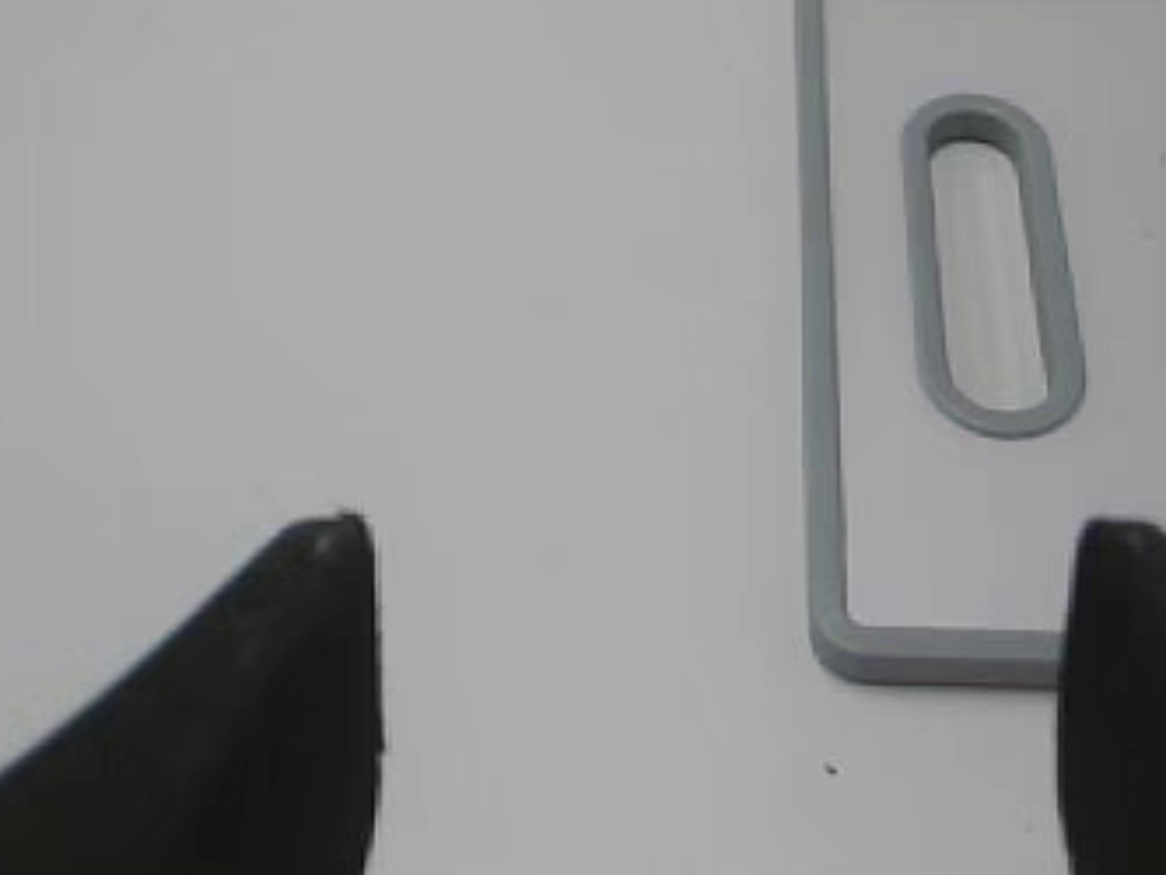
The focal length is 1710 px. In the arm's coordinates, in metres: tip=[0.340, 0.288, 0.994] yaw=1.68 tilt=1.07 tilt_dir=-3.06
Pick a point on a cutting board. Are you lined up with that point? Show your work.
Cutting board: at (1136, 253)
Going straight down, the gripper lands: below the picture
Error right in the picture: about 0.125 m
Error up in the picture: about 0.226 m
Picture right, in the arm's axes = (cos(yaw), sin(yaw)) = (cos(1.68), sin(1.68)) = (-0.109, 0.994)
Picture up, in the arm's axes = (-sin(yaw), cos(yaw)) = (-0.994, -0.109)
Move = error right * picture right + error up * picture up = 0.125 * (-0.109, 0.994) + 0.226 * (-0.994, -0.109) = (-0.238, 0.100) m
Target = tip + move = (0.340, 0.288) + (-0.238, 0.100) = (0.102, 0.388) m
Length of the move = sqrt((-0.238)^2 + 0.100^2) = 0.258 m
Lined up (within 0.02 m)? 0.258 >= 0.02, so no
